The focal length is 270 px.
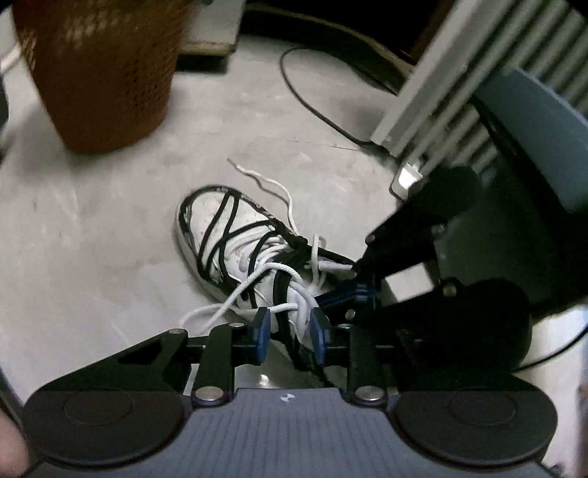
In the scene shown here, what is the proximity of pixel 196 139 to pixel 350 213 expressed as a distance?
24.3cm

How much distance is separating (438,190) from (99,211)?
1.111 feet

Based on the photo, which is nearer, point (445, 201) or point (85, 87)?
point (445, 201)

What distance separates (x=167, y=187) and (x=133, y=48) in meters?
0.177

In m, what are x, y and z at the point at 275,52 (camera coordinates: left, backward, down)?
(0.037, -0.564, -0.490)

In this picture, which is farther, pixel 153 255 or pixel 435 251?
pixel 153 255

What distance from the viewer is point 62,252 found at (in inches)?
9.12

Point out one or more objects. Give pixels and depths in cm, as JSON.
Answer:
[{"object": "grey concrete floor", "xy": [92, 239], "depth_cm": 25.1}]

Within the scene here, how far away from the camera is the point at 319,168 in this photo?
39.8cm

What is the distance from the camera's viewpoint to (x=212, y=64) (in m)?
0.463

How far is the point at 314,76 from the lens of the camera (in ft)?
1.791

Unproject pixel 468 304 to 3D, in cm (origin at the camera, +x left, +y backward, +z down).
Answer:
(-8.2, -10.5, 2.6)

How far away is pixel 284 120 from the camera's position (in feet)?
1.413

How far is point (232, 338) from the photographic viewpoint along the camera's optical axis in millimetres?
98

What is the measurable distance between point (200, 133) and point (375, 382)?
393 millimetres

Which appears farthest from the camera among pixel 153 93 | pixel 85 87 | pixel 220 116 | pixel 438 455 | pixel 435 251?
pixel 220 116

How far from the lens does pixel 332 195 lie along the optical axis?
0.380 metres

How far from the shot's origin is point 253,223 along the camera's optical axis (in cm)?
24.9
